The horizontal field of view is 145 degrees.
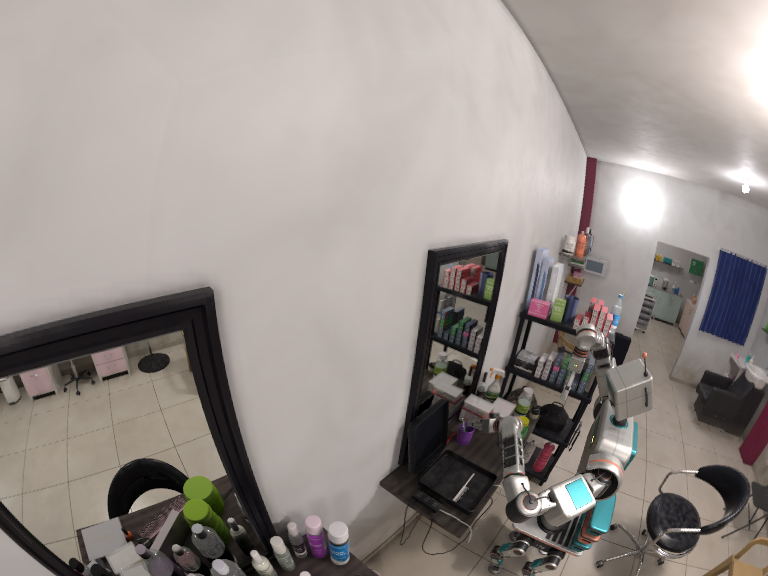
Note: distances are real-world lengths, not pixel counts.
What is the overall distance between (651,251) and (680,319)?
512.9 cm

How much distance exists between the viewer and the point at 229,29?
0.32 metres

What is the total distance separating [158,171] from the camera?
334 mm

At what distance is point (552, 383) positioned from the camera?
6.096 ft

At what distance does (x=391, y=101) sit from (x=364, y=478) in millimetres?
1254

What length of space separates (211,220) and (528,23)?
1714 millimetres

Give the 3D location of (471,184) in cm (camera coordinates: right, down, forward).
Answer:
(31.3, -37.0, 101.2)

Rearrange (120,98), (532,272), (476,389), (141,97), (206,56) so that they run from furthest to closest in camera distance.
(532,272)
(476,389)
(206,56)
(141,97)
(120,98)

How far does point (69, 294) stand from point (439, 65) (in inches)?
39.67

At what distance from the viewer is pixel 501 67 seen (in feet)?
3.27

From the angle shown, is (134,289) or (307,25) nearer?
(134,289)

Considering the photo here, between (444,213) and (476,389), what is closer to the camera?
(444,213)

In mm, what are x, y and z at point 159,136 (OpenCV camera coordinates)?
(-326, -220, 317)

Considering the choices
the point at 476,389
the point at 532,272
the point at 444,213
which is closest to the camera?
the point at 444,213

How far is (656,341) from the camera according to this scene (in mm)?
4689

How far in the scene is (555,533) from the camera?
1.09m

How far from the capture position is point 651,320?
232.08 inches

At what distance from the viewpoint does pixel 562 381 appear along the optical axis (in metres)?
1.80

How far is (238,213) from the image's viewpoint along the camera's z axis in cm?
45.6

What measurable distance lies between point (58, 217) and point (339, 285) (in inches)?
22.38

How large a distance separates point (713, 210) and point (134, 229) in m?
5.82

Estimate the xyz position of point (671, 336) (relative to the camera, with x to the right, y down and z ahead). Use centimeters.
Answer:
(695.4, 117.3, 492.9)

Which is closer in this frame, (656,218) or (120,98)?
(120,98)
